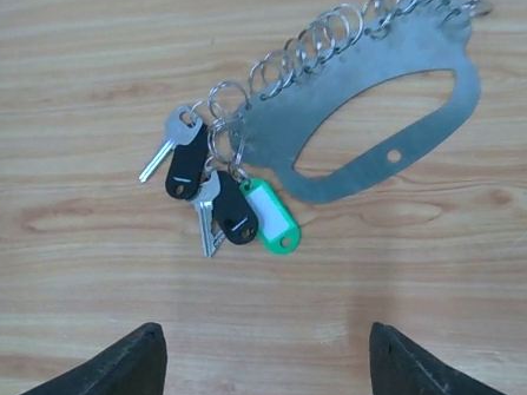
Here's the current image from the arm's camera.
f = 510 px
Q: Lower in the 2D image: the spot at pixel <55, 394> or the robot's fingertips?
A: the spot at pixel <55, 394>
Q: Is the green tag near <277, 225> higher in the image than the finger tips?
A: yep
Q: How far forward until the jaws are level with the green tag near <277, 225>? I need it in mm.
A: ~124 mm
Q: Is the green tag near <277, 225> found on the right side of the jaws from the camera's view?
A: yep
